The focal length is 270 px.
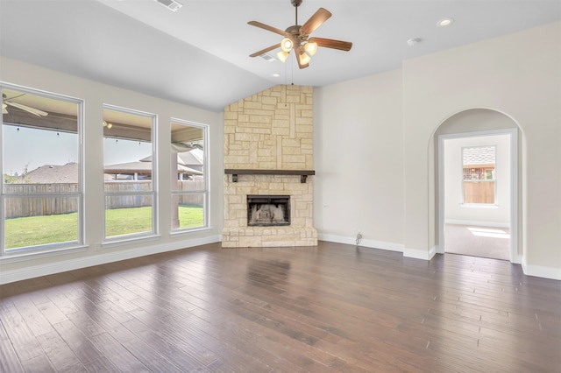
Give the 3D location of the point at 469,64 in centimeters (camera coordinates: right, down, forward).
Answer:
(285, -184, 413)

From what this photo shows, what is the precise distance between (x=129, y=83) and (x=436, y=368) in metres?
5.27

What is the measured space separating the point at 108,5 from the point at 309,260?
438 centimetres

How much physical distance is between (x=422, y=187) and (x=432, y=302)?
219 centimetres

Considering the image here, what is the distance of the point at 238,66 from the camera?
488cm

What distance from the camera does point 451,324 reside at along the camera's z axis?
2.48 m

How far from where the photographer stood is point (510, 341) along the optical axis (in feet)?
7.23

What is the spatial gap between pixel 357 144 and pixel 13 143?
217 inches

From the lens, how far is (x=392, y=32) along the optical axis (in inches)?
149

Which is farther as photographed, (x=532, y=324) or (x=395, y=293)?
(x=395, y=293)

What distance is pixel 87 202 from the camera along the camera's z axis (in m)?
4.18

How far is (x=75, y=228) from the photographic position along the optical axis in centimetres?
418

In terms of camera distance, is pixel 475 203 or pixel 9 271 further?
pixel 475 203

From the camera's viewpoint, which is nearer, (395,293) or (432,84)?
(395,293)

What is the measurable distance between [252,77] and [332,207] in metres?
3.12

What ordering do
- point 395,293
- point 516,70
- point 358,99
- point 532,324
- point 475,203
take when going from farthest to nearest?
point 475,203 → point 358,99 → point 516,70 → point 395,293 → point 532,324

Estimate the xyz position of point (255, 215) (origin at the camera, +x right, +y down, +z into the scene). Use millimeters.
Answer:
(-547, 643, 5996)

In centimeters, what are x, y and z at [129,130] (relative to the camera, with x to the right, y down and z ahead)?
(-266, -98, 482)

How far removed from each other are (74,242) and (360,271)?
4281mm

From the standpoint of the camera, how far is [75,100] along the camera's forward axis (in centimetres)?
410

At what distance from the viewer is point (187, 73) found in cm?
462

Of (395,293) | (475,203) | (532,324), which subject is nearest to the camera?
(532,324)

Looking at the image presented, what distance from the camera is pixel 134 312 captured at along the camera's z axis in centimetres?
273
